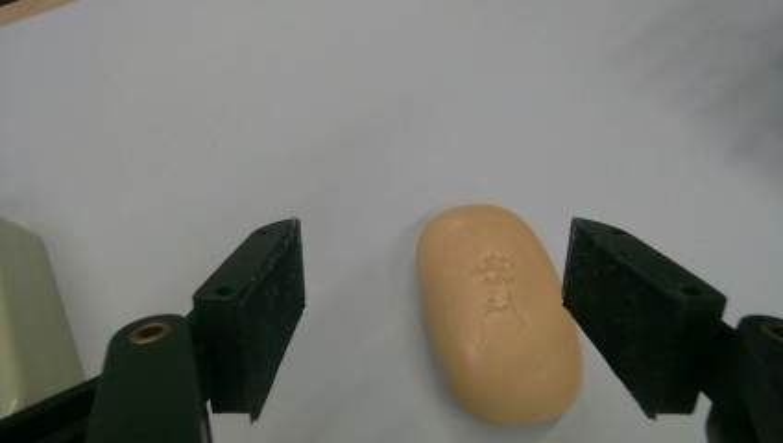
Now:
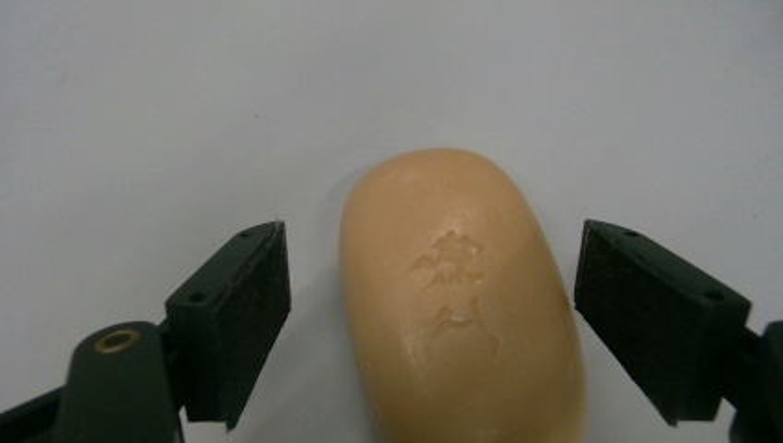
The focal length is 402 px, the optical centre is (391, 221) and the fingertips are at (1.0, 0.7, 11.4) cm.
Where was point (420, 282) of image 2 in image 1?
[475, 283]
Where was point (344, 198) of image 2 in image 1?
[418, 234]
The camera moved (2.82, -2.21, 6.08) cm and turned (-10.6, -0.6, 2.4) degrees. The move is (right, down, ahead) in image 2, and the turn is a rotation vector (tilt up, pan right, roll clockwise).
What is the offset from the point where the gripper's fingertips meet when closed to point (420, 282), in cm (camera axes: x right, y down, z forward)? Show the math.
Same point in image 1: (475, 283)
Lens distortion: small
With the camera's turn undone = (475, 283) rotated by (10.6, 0.6, -2.4) degrees = (479, 205)
Disparity in y = 205 − 282 = -77 px
Pixels from centre = 205 − 221 = -16 px
Depth = (focal length × move down − pixels from centre × move ahead) / disparity = (402 × (-2.21) − (-16) × 6.08) / (-77) = (-888.42 − (-97.28)) / (-77) = -791.14 / (-77) = 10.3 cm
Right of the camera = (x − centre x) × depth / focal length = (420 − 391) × 10.3 / 402 = 0.7 cm
Down from the camera = (y − centre y) × depth / focal length = (282 − 221) × 10.3 / 402 = 1.6 cm
Offset = (right, down, depth) − fingertips = (0.7, 1.6, 10.3) − (1.0, 0.7, 11.4) = (-0.3, 0.9, -1.1) cm
Between the fingers? yes
